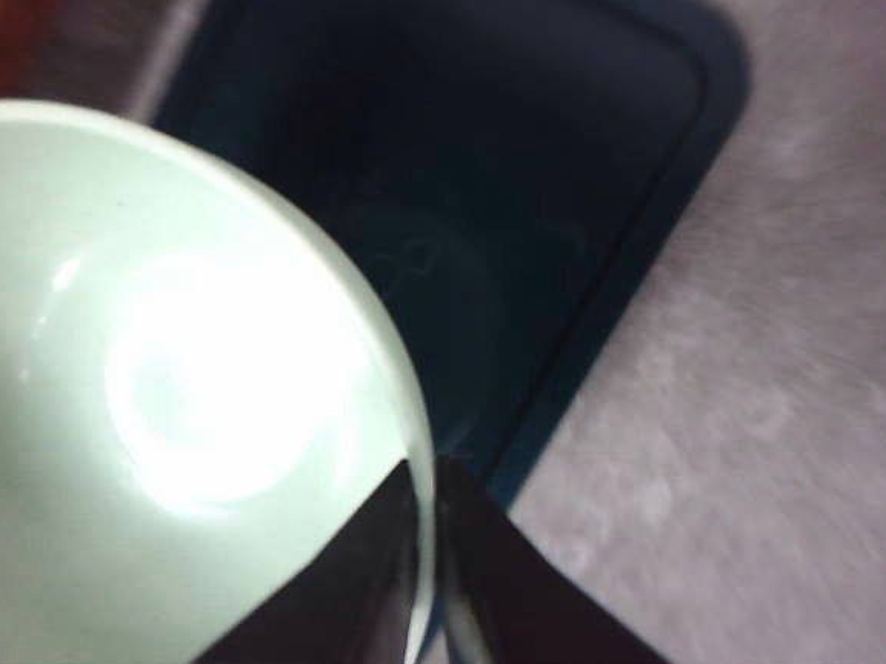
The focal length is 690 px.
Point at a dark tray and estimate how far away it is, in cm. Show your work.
Pixel: (499, 120)
Edges: (205, 21), (640, 277)
Size in the image = √((640 - 205)² + (277 - 21)²) = 505 px
Actual size ≈ 15.6 cm
Distance from the camera = focal length · actual size / size in the image = 690 · 15.6 / 505 = 21.3 cm
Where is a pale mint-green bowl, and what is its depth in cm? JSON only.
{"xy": [171, 389], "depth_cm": 16.5}
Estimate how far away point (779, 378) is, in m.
0.205
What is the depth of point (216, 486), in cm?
16.8
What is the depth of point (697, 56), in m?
0.195
